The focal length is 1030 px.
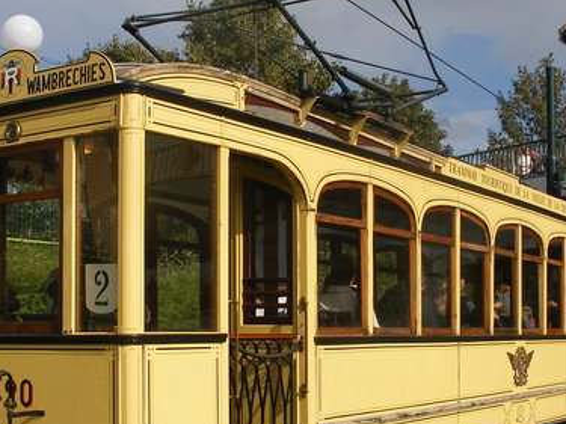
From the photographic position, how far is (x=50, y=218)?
576cm

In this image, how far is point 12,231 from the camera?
20.0 ft

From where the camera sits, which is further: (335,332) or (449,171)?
(449,171)

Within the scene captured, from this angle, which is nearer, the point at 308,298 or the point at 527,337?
the point at 308,298

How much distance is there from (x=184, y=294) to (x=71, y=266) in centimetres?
73

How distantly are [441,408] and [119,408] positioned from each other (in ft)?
11.8

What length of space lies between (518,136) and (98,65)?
102 feet

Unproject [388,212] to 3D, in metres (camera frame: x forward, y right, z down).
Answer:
(7.57, 0.77, 0.00)

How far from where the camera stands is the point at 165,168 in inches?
227

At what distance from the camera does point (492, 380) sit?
30.1 ft

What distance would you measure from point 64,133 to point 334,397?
2.43 metres

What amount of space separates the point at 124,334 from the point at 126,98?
4.11 feet

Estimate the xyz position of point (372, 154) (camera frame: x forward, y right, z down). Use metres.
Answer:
(7.41, 0.64, -0.41)

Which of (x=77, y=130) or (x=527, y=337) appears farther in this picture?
(x=527, y=337)

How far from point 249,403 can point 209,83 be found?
2.12 meters

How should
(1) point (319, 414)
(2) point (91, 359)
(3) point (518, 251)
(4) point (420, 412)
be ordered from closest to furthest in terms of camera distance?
(2) point (91, 359) < (1) point (319, 414) < (4) point (420, 412) < (3) point (518, 251)

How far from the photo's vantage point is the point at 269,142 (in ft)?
21.0

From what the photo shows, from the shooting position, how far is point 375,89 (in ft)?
26.4

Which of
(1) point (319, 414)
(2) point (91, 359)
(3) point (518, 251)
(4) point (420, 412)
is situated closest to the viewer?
(2) point (91, 359)

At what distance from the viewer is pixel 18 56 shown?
19.8ft

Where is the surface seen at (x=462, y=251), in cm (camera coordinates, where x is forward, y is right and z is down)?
(869, 151, 33)

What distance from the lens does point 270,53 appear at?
1873cm

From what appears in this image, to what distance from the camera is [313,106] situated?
6.95m
